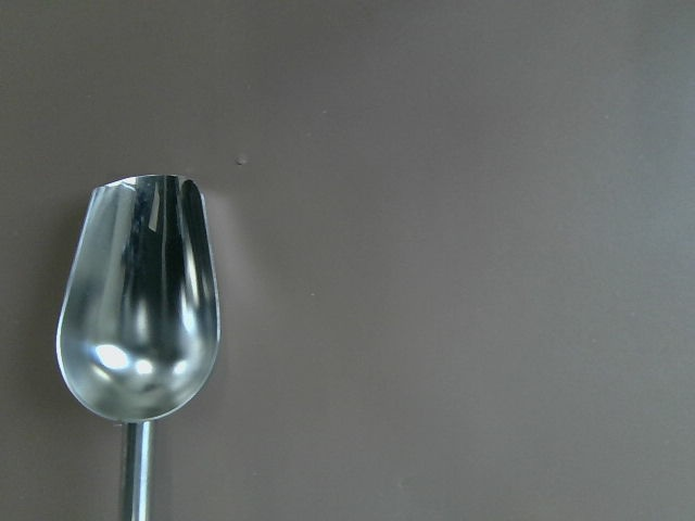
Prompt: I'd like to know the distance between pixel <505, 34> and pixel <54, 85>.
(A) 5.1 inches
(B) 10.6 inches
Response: (B)

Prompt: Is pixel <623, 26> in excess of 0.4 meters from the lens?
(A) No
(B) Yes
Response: (A)

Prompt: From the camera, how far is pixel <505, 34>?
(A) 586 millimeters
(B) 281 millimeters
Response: (B)

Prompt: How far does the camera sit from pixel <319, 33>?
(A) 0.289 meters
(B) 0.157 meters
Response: (A)

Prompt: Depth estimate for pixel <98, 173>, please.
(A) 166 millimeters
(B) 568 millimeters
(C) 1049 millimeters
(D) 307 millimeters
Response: (D)

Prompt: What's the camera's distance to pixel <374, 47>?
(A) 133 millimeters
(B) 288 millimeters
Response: (B)

